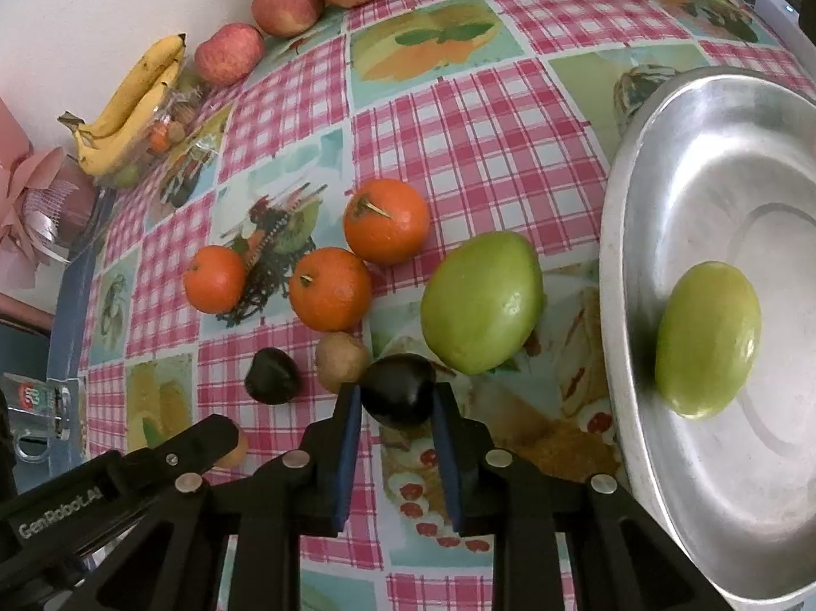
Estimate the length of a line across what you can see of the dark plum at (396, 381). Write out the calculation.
True span ≈ 2.7 cm
Opposite edges: (396, 354), (396, 428)
Span in pixels = 428 - 354 = 74 px
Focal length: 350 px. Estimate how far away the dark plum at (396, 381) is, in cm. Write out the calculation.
Depth = focal length * true span / span in pixels = 350 * 2.7 / 74 = 12.8 cm
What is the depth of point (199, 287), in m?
0.173
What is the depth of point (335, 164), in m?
0.193
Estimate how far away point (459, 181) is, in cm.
15.6
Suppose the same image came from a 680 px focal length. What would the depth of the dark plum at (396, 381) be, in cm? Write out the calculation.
Depth = focal length * true span / span in pixels = 680 * 2.7 / 74 = 24.8 cm
